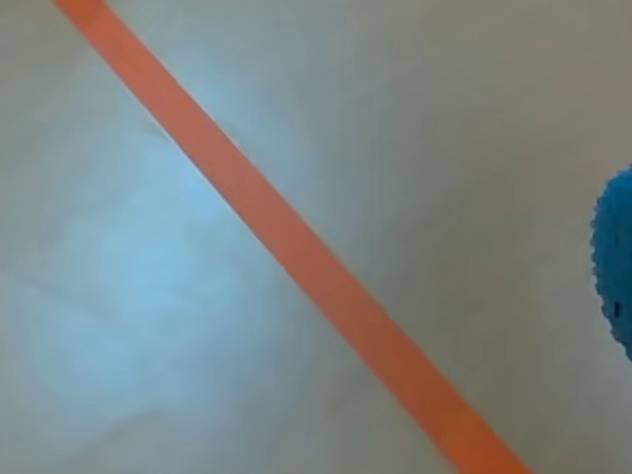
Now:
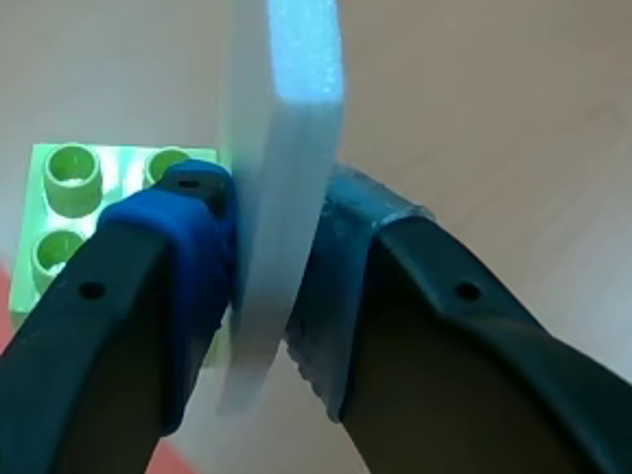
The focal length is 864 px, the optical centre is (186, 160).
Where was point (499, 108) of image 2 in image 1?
[631, 39]
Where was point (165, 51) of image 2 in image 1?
out of view
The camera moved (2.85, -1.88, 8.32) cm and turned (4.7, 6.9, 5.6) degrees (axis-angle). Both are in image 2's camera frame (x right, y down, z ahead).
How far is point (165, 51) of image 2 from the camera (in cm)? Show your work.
In image 1: out of view, so can't triangulate
Depth by eye ≈ 32.7 cm
